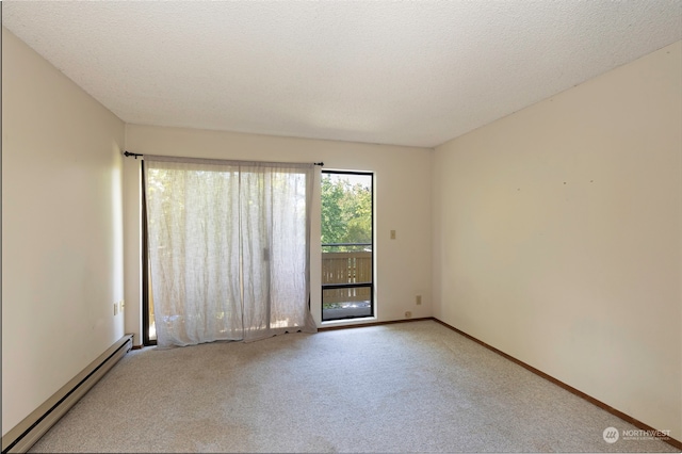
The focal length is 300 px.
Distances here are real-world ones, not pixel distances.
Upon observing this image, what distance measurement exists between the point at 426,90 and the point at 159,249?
311 centimetres

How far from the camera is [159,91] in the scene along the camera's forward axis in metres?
2.43

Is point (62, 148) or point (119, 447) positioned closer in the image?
point (119, 447)

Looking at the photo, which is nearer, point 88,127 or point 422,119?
point 88,127

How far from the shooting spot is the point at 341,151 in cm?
387

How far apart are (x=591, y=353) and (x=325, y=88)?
287 cm

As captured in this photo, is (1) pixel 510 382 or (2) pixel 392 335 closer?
(1) pixel 510 382

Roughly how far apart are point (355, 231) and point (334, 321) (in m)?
1.23

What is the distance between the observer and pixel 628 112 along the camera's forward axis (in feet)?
6.63

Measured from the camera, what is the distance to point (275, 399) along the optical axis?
89.4 inches

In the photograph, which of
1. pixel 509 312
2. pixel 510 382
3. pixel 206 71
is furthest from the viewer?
pixel 509 312

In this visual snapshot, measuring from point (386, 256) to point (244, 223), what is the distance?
188 cm

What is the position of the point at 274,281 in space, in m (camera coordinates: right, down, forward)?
(-0.80, 0.66, 3.59)

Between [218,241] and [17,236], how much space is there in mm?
1730

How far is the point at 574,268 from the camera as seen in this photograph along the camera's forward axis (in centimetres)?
236

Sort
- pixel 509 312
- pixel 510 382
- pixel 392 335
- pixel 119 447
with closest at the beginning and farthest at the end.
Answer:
pixel 119 447
pixel 510 382
pixel 509 312
pixel 392 335

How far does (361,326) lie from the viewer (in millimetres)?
3908

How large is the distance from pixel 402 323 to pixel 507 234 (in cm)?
183

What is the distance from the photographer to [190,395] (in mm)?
2311

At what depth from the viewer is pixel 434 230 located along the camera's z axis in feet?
13.8

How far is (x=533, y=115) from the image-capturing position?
8.84ft

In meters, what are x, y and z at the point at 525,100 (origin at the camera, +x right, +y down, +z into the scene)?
(1.62, -1.11, 2.62)

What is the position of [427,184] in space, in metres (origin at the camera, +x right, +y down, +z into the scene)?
(1.23, -0.60, 4.23)
